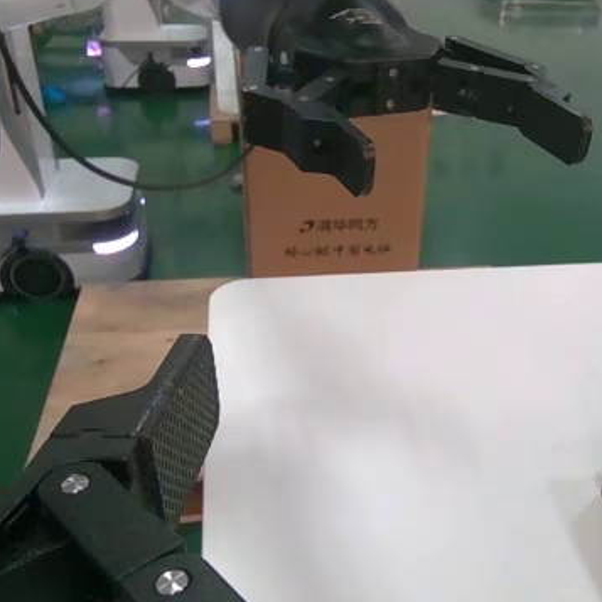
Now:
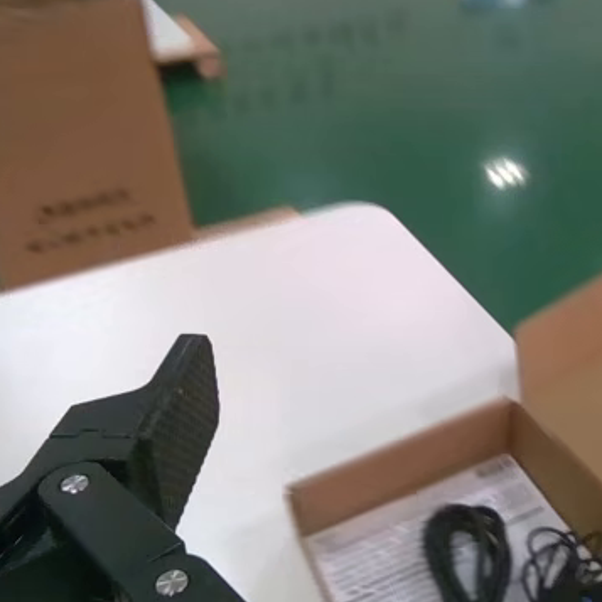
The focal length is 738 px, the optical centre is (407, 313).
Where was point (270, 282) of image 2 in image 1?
[571, 310]
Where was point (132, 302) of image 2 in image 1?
[457, 302]
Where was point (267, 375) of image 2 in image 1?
[576, 377]
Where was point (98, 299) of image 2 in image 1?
[429, 294]
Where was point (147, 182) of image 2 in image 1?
[396, 218]
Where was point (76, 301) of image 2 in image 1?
[411, 291]
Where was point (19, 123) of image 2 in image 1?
hidden
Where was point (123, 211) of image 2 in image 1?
[369, 238]
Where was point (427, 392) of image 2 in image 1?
out of view
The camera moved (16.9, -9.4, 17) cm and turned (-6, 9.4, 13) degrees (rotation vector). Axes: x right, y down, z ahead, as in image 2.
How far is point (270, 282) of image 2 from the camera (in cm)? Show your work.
In image 1: (571, 310)
Lens distortion: small
With the camera's turn undone = (571, 310) rotated by (6, -9.4, -13) degrees = (436, 211)
Parallax in x = 436 - 270 = 166 px
Pixels from centre = 436 - 407 = 29 px
Depth = (focal length × move right - pixels from centre × move ahead) / parallax = (738 × 16.9 - 29 × 17) / 166 = (12472.2 - 493) / 166 = 11979.2 / 166 = 72.2 cm
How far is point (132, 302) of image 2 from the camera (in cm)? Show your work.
In image 1: (457, 302)
Lens distortion: small
With the camera's turn undone = (457, 302) rotated by (6, -9.4, -13) degrees = (324, 227)
Parallax in x = 324 - 132 = 192 px
Pixels from centre = 324 - 407 = -83 px
Depth = (focal length × move right - pixels from centre × move ahead) / parallax = (738 × 16.9 - (-83) × 17) / 192 = (12472.2 - (-1411)) / 192 = 13883.2 / 192 = 72.3 cm
